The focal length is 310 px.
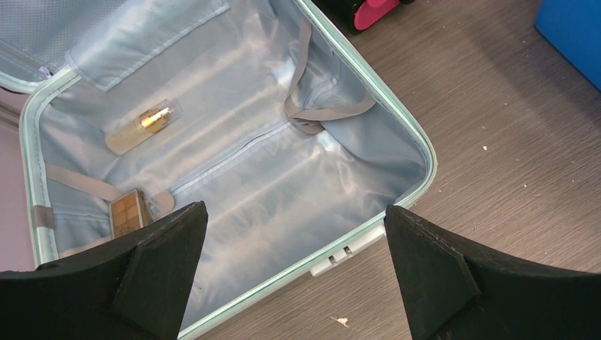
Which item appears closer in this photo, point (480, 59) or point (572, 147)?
point (572, 147)

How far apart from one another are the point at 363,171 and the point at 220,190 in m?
0.203

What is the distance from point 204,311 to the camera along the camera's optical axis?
0.388 meters

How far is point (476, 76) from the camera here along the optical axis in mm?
421

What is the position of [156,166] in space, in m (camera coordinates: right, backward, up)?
(-0.223, -0.471, 0.008)

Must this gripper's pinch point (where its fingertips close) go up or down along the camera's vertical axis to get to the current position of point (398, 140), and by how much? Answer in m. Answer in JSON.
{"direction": "up", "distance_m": 0.050}

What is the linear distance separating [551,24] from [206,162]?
504 millimetres

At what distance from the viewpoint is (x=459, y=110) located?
0.411m

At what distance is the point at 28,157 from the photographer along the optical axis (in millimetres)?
399

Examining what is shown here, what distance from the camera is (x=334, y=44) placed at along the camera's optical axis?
13.55 inches

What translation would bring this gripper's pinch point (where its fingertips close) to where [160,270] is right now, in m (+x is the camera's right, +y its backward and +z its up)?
(-0.042, 0.050, -0.014)

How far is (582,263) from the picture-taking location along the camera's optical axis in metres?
0.324

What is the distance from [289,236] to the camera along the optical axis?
395mm

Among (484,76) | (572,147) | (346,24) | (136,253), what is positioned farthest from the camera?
(346,24)

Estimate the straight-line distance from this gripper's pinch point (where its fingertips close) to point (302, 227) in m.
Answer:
0.251

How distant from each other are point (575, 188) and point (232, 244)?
420mm

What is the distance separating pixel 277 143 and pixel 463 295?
38.0 centimetres

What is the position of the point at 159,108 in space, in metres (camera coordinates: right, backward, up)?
(-0.233, -0.502, 0.104)

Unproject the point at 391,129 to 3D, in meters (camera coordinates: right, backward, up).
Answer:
(0.096, -0.323, 0.044)

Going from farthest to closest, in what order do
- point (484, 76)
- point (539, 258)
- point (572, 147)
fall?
point (484, 76) → point (572, 147) → point (539, 258)

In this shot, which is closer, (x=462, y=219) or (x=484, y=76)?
(x=462, y=219)

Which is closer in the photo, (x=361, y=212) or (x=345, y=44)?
(x=345, y=44)

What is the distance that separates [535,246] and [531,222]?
27mm

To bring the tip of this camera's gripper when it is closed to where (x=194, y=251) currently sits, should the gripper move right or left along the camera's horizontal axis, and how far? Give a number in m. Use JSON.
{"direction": "left", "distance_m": 0.042}

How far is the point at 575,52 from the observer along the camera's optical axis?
1.241 feet

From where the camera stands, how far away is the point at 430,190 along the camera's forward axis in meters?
0.384

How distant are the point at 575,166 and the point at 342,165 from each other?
27.1 cm
